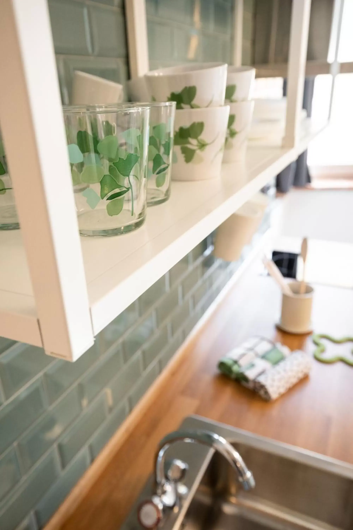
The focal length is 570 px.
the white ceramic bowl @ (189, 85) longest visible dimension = 4 inches
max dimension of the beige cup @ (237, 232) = 5 inches
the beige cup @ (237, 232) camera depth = 44 inches
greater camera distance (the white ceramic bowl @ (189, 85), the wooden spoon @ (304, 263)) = The wooden spoon
